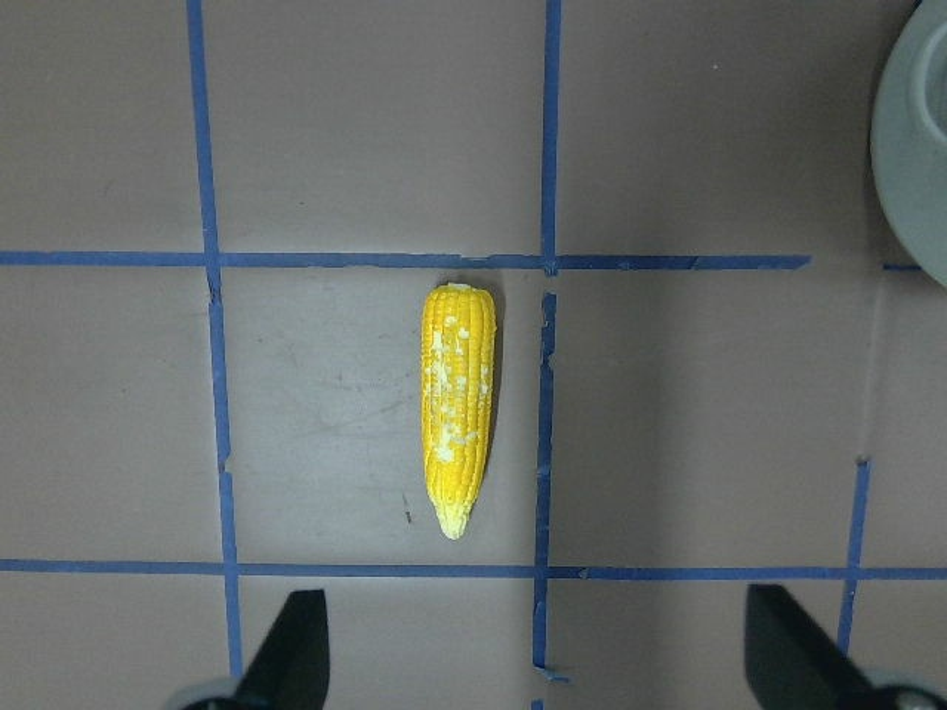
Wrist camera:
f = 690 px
<question>how far to strafe and how far to raise or lower to aim at the pot at (916, 148)
Reply in plain English.</question>
<answer>The planar move that aligns the end effector with the pot at (916, 148) is 263 millimetres right and 158 millimetres up.</answer>
<question>Robot, how far forward along the gripper's axis is the pot at (916, 148) from your fingertips? Reply in plain English.</question>
<answer>Measured along the approach axis, the fingertips are short of the pot at (916, 148) by 294 millimetres.</answer>
